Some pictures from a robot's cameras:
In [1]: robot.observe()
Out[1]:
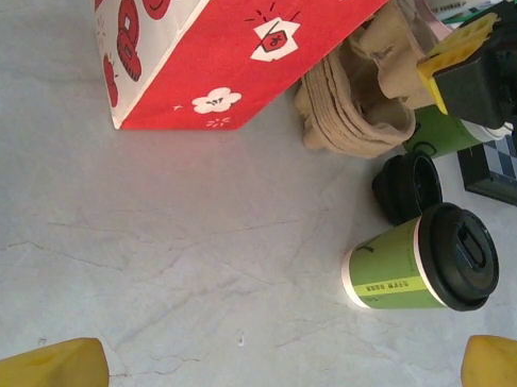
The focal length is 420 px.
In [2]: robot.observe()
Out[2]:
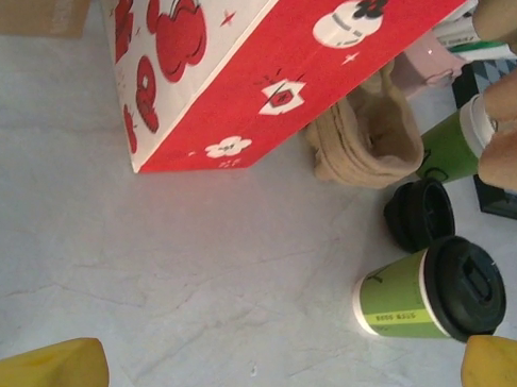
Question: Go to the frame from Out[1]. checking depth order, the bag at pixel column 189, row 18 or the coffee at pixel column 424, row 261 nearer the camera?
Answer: bag

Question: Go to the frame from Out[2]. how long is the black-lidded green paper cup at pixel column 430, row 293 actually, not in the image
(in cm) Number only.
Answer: 12.8

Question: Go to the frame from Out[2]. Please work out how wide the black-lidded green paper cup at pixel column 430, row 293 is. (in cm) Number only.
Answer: 8.1

